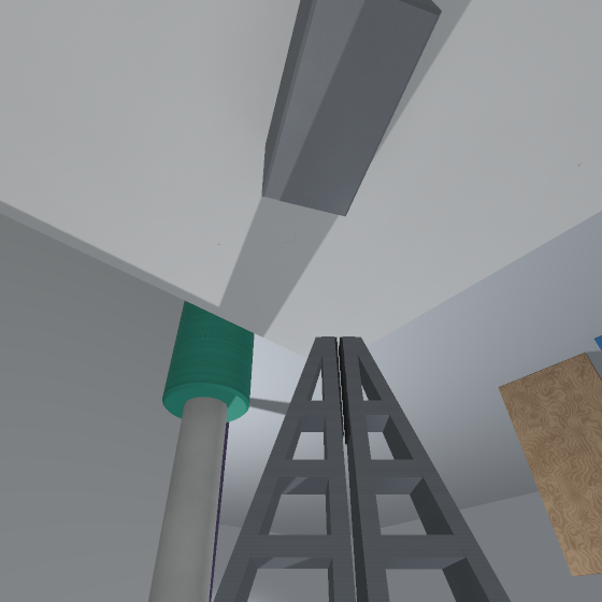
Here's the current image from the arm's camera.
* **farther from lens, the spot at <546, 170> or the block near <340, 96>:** the spot at <546, 170>
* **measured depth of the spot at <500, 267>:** 29.3 cm
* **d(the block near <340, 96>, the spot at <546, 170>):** 15.5 cm
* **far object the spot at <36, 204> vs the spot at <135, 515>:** the spot at <135, 515>
